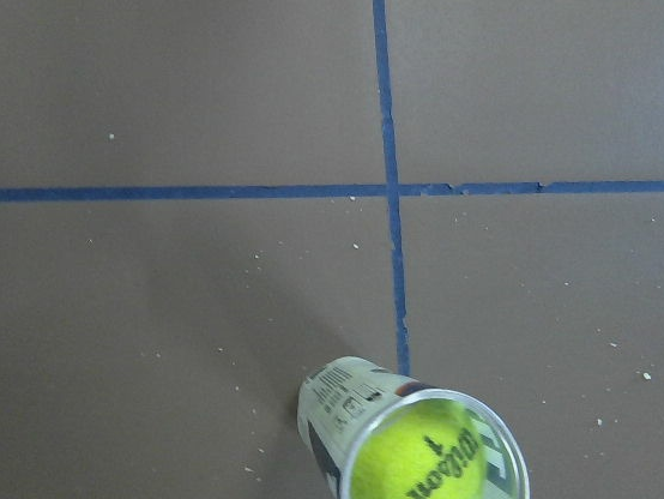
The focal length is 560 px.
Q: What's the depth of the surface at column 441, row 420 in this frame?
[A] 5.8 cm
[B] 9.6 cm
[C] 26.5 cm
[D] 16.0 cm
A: [C] 26.5 cm
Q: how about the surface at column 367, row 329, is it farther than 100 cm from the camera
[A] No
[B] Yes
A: [A] No
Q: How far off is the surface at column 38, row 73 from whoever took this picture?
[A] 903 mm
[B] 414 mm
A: [B] 414 mm
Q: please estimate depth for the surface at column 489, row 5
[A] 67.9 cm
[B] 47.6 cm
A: [B] 47.6 cm
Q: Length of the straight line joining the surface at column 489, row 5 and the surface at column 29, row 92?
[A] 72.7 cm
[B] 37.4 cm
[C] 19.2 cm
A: [B] 37.4 cm
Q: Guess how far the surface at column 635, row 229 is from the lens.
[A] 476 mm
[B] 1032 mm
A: [A] 476 mm
